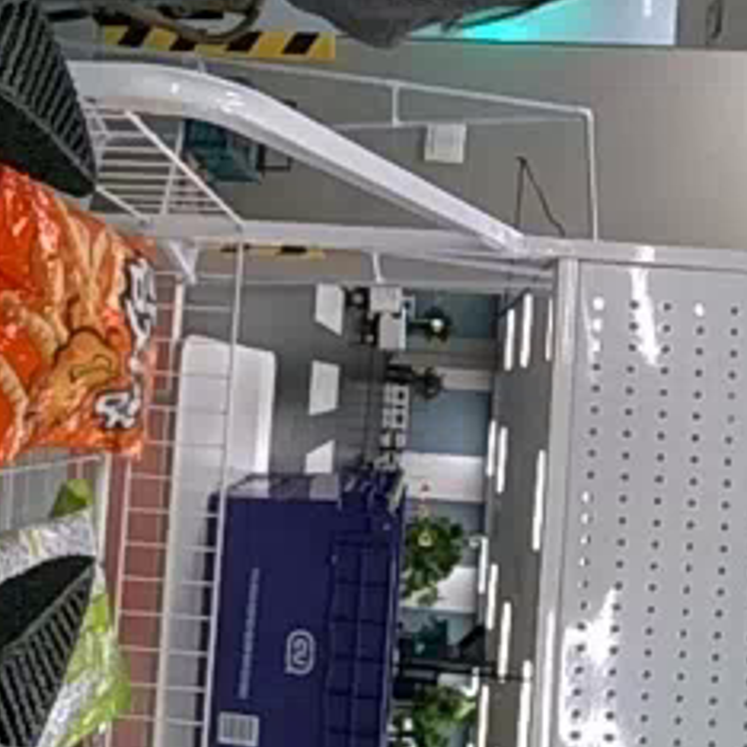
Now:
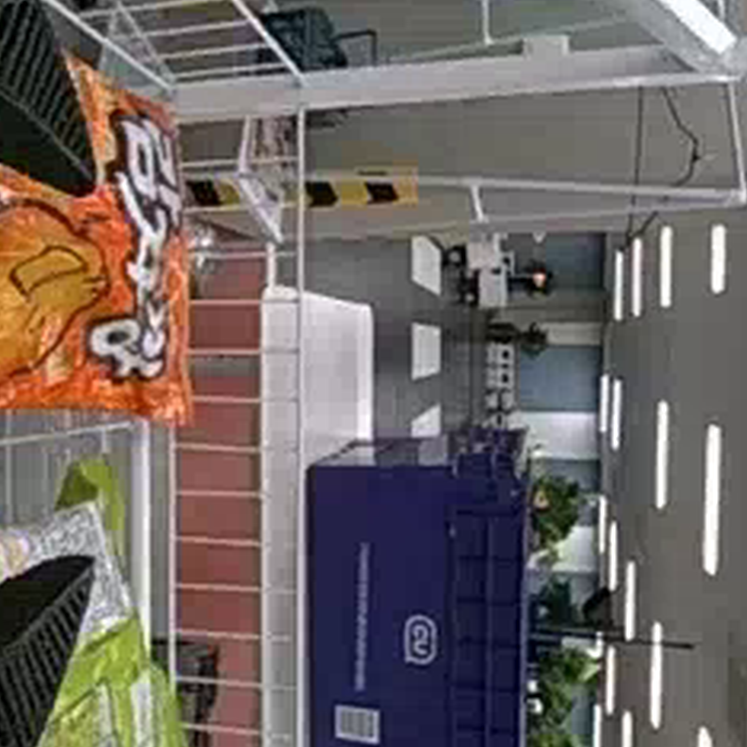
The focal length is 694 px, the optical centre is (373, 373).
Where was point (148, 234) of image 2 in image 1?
[140, 337]
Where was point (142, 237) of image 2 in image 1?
[137, 339]
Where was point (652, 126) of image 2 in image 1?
[532, 212]
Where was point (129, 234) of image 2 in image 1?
[130, 338]
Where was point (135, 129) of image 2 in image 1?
[136, 269]
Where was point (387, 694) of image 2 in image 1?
[268, 701]
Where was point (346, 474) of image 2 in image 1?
[244, 504]
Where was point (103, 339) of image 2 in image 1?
[103, 403]
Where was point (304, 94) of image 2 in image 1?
[244, 233]
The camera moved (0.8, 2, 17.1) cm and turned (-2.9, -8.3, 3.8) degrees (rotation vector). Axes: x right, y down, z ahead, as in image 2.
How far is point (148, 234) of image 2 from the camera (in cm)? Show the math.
Same point in image 1: (140, 337)
Lens distortion: small
Corrected for the turn = (140, 337) rotated by (2.9, 8.3, -3.8) degrees = (244, 315)
Parallax in x = 244 − 148 = 96 px
Pixels from centre = 244 − 373 = -129 px
Depth = (focal length × move right − pixels from centre × move ahead) / parallax = (694 × 0.8 − (-129) × 17.1) / 96 = (555.2 − (-2205.9)) / 96 = 2761.1 / 96 = 28.8 cm
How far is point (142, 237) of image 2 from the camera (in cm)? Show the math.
Same point in image 1: (137, 339)
Lens distortion: small
Corrected for the turn = (137, 339) rotated by (2.9, 8.3, -3.8) degrees = (241, 318)
Parallax in x = 241 − 142 = 99 px
Pixels from centre = 241 − 373 = -132 px
Depth = (focal length × move right − pixels from centre × move ahead) / parallax = (694 × 0.8 − (-132) × 17.1) / 99 = (555.2 − (-2257.2)) / 99 = 2812.4 / 99 = 28.4 cm
